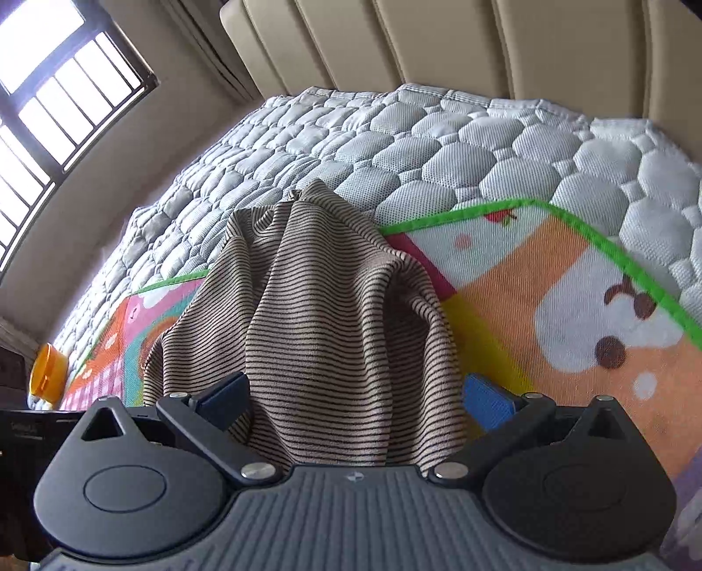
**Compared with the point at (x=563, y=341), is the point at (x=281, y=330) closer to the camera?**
No

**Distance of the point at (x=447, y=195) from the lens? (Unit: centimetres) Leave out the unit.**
29.4

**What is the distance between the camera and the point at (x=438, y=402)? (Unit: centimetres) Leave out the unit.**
16.9

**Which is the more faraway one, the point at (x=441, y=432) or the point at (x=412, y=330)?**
point at (x=412, y=330)

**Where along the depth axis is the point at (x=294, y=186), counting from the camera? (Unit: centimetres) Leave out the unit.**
41.1

